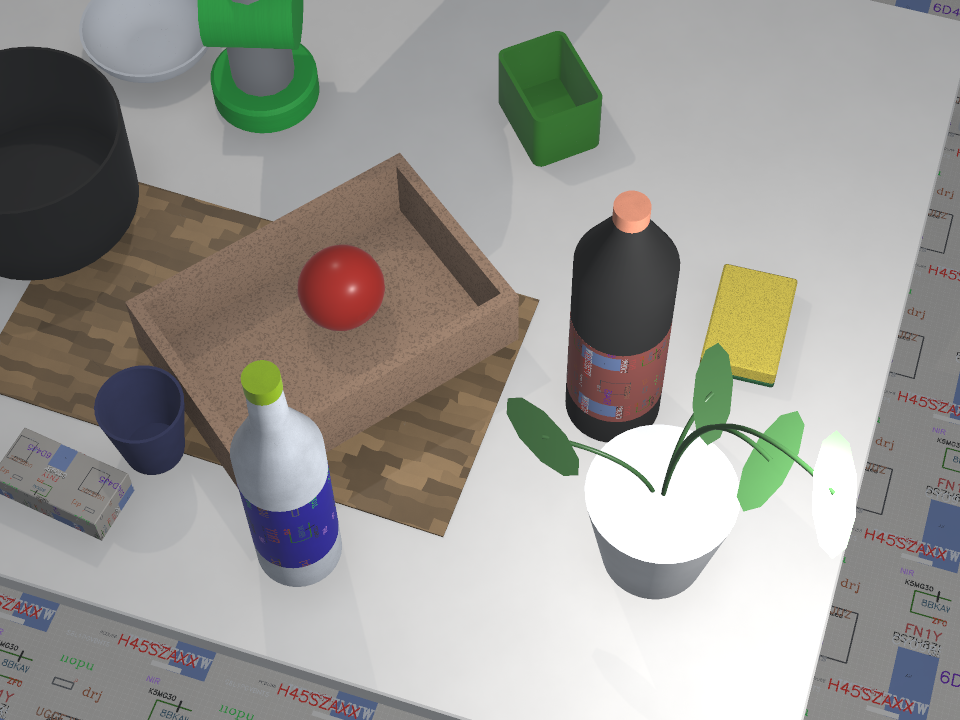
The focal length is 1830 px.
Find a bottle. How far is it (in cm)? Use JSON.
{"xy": [620, 320], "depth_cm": 149.7}
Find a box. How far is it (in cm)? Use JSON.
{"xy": [64, 483], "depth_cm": 162.5}
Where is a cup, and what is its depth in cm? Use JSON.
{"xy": [143, 416], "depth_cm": 167.7}
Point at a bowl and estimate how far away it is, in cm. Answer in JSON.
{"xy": [142, 38], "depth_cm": 192.9}
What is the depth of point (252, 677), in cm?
254.7
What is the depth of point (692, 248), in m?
1.788
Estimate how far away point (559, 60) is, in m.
1.870
